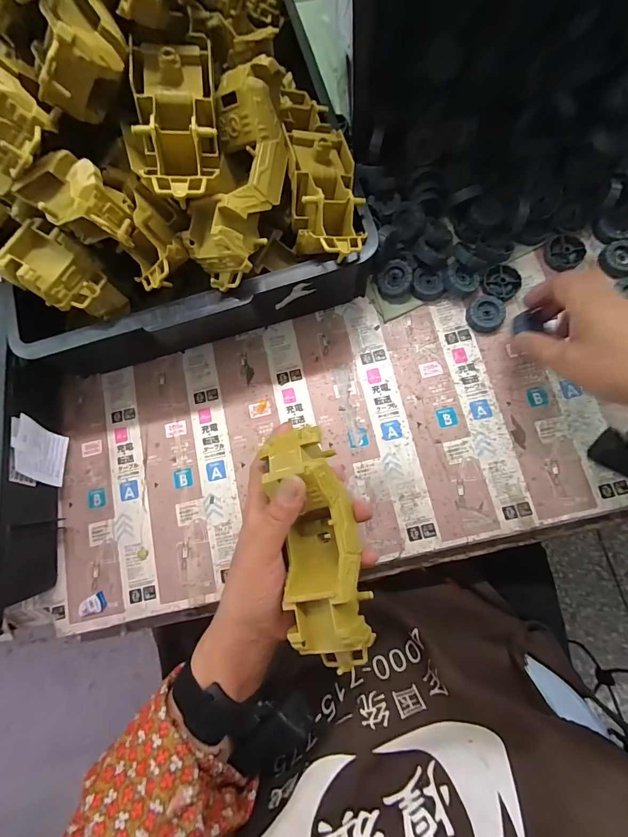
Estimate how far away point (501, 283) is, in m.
0.406
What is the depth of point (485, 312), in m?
0.402
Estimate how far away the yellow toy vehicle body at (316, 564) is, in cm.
28.3
